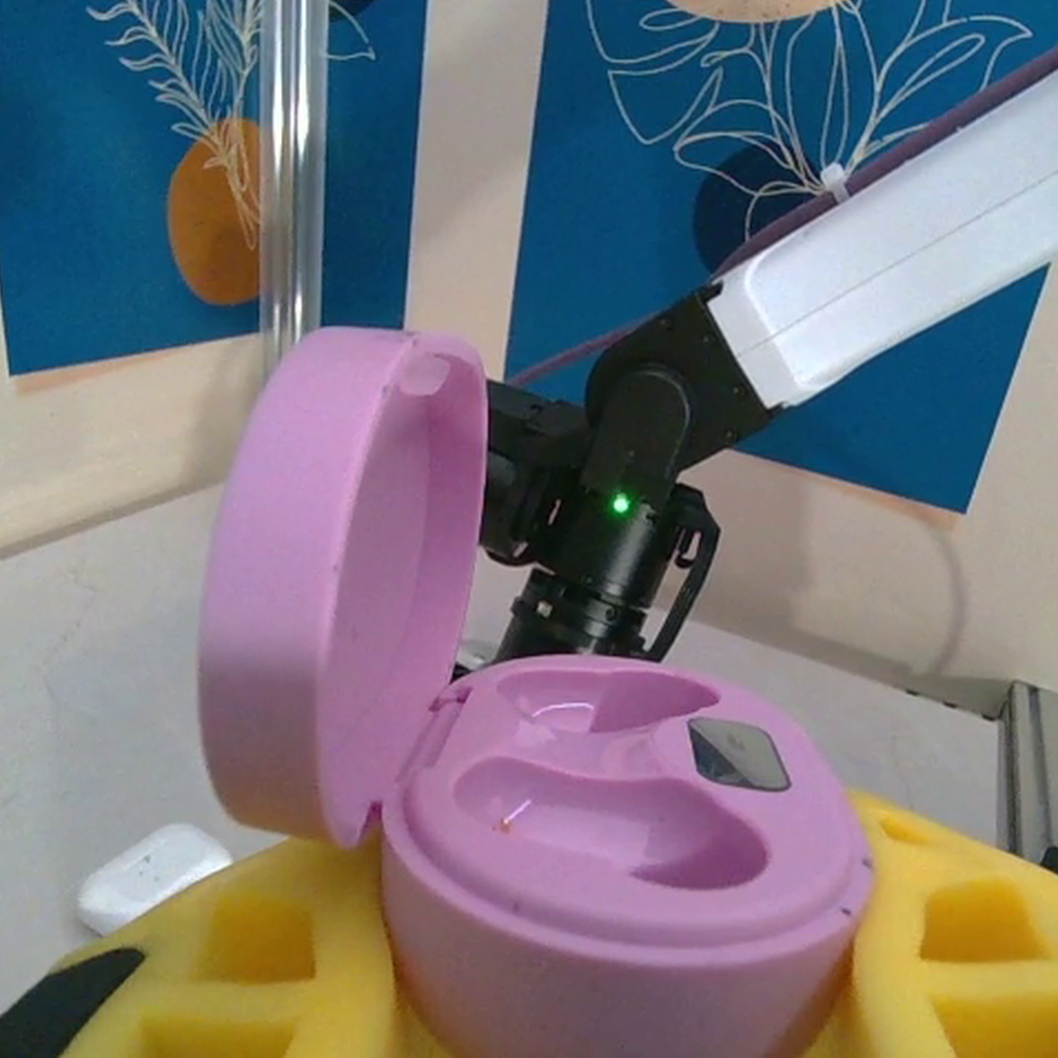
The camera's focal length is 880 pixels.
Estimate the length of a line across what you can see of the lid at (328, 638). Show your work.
True size ≈ 3.9 cm
Opposite edges: (296, 835), (380, 332)
Apparent size = √((380 − 296)² + (835 − 332)²) = 510 px
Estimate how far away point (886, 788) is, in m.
0.557
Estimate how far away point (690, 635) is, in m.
0.699
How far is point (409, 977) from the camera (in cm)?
6.4
